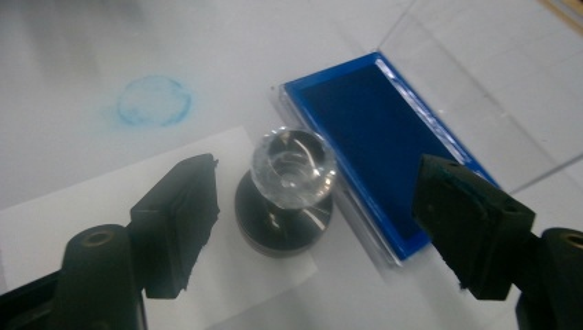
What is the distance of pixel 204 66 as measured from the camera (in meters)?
0.224

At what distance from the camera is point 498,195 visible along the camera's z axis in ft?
0.239

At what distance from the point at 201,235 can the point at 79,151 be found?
0.145 m

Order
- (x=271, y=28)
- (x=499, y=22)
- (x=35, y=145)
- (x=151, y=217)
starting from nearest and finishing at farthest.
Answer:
(x=151, y=217), (x=35, y=145), (x=271, y=28), (x=499, y=22)

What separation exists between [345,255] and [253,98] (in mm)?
123

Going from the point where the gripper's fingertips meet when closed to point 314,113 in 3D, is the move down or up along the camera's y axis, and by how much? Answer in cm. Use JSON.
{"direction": "up", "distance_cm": 4.0}

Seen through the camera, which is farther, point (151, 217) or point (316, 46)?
point (316, 46)

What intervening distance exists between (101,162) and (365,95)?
0.578 ft

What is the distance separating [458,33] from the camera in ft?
0.899

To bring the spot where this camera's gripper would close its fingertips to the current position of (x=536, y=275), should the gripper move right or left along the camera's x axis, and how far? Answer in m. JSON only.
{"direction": "right", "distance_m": 0.044}

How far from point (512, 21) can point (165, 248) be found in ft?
1.213

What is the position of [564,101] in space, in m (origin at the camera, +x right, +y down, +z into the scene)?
(0.229, -0.054, 0.249)

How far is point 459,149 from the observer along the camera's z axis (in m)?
0.194

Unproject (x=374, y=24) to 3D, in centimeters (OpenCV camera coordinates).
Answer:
(7.5, -12.6, 26.7)

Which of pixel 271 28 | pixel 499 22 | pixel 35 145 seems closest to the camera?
pixel 35 145

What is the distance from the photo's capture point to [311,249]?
17.1 centimetres

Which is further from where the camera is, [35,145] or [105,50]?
[105,50]

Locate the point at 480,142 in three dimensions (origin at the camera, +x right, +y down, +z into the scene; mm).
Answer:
(140, -17, 220)

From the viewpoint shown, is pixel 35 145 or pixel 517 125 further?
pixel 517 125

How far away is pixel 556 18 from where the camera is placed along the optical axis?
0.991 ft

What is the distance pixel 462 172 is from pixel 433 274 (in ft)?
0.368

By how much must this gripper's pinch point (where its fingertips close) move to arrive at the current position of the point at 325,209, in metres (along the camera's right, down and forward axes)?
(0.010, 0.019, 0.056)

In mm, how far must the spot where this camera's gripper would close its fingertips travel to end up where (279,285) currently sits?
77

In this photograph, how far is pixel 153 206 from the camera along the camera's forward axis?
0.067 m

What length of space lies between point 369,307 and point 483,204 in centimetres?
11.2

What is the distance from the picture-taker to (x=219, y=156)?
0.629ft

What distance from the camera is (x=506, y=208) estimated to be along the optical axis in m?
0.068
